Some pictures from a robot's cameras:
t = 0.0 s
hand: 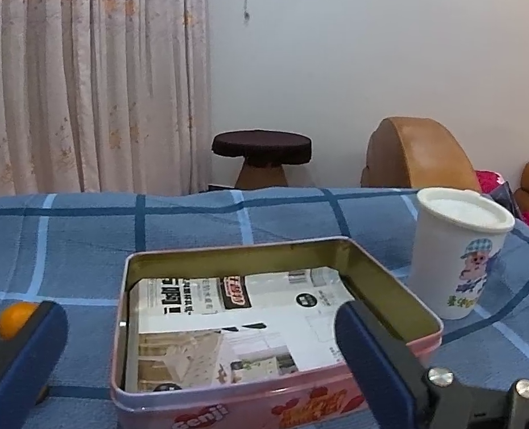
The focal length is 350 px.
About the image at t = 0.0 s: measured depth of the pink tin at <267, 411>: 0.16 metres
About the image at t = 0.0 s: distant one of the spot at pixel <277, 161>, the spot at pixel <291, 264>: the spot at pixel <277, 161>
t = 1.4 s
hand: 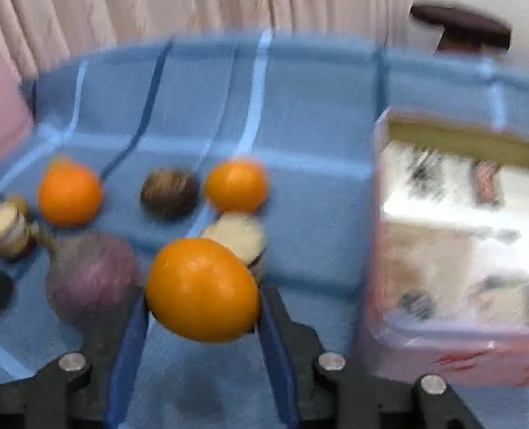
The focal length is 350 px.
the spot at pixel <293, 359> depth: 0.08 metres
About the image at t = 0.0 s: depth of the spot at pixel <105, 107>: 1.47 metres
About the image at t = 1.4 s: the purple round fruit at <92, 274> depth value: 0.14 metres
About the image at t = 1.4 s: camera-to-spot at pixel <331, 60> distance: 0.27 metres
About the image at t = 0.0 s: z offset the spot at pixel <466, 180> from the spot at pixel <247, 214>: 0.71 metres
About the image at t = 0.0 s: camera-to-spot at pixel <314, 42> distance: 2.22 metres
